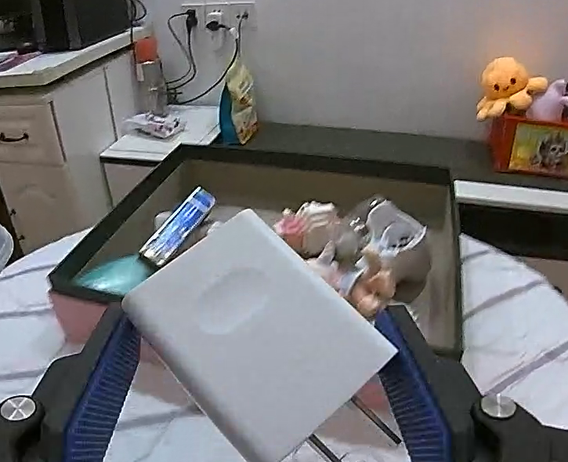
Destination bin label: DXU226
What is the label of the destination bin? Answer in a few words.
DXU226
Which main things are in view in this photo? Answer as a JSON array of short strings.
["white block-shaped object with metal prongs", "gripper fingers", "open box with a dark rim", "small figurines", "blue and white packet", "teal object", "orange octopus plush toy", "wall outlets with plugs and cords", "cabinet with drawers", "yellow and blue bag"]
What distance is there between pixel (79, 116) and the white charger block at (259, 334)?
48.1 inches.
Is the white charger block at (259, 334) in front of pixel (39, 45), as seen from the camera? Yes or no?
Yes.
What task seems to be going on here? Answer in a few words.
Moving a white plug-like object by a box
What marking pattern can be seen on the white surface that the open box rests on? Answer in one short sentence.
It has greyish streaks or stripes running across it.
